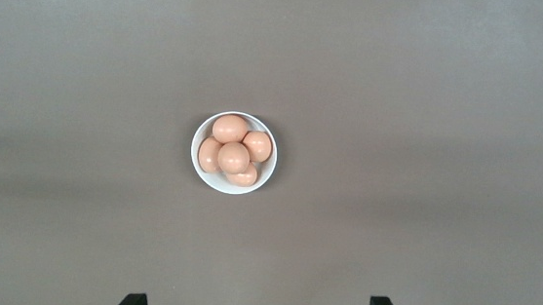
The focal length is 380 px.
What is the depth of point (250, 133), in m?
0.540
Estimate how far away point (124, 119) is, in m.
0.560
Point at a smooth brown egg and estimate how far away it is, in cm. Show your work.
Position in the image: (210, 148)
Endpoints: (209, 173), (210, 137)
Apparent size = sqrt((210 - 209)^2 + (173 - 137)^2) = 36 px
Actual size ≈ 5.0 cm
Depth = focal length * actual size / apparent size = 380 * 5.0 / 36 = 52.8 cm
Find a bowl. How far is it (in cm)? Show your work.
Position in the image: (216, 180)
Endpoints: (191, 152), (276, 152)
Apparent size = 276 - 191 = 85 px
Actual size ≈ 12.1 cm
Depth = focal length * actual size / apparent size = 380 * 12.1 / 85 = 54.1 cm
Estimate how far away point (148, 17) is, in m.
0.518
